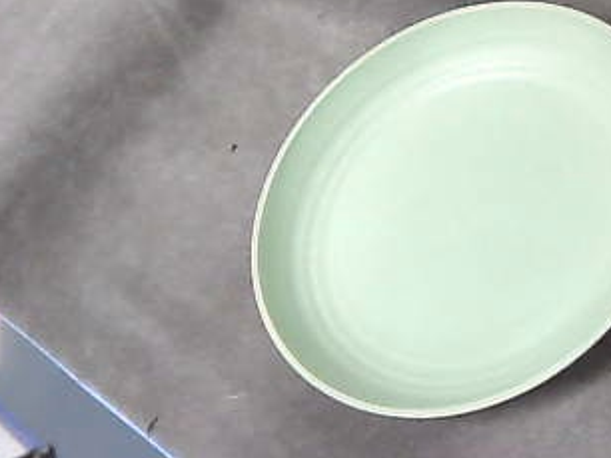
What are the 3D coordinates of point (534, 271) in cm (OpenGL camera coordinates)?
(9.4, -1.7, -36.4)

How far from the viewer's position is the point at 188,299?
1.525 feet

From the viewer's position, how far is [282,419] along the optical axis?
40.3 centimetres

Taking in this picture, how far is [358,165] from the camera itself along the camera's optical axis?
43.7 cm

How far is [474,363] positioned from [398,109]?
139mm

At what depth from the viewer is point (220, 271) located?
1.518ft

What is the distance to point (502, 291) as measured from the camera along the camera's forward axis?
36.7cm

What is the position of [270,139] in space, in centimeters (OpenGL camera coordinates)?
(-1.8, 4.7, -48.5)

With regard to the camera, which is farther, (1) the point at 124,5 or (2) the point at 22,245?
(1) the point at 124,5

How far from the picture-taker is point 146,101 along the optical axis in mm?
553

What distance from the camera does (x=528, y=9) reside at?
1.310 feet

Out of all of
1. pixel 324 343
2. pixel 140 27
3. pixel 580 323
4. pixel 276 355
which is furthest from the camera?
pixel 140 27

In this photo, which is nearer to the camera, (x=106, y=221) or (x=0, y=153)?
(x=106, y=221)

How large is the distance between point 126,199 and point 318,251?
149 millimetres

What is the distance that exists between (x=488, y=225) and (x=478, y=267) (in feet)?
0.07

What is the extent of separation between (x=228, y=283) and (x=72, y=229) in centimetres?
12.8

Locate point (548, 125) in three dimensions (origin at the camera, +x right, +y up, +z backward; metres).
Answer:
(0.106, 0.045, -0.389)

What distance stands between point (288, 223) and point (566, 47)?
0.15 meters

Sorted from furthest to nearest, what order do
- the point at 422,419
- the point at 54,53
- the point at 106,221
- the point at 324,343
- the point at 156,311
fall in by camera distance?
the point at 54,53 > the point at 106,221 > the point at 156,311 > the point at 324,343 > the point at 422,419

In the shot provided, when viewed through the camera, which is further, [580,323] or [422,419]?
[422,419]

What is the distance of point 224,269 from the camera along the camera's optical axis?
46.2 centimetres

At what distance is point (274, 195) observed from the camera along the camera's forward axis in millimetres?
433

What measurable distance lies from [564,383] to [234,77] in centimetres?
27.1
